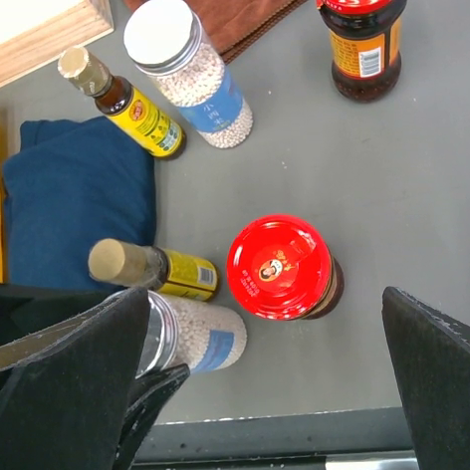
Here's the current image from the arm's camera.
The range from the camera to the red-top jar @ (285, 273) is 23.8cm.
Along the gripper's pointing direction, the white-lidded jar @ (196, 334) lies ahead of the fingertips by 5.0cm.
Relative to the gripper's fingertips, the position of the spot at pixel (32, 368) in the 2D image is lower.
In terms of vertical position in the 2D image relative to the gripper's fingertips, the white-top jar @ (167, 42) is further up.
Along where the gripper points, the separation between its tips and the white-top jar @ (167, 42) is 21.0cm.
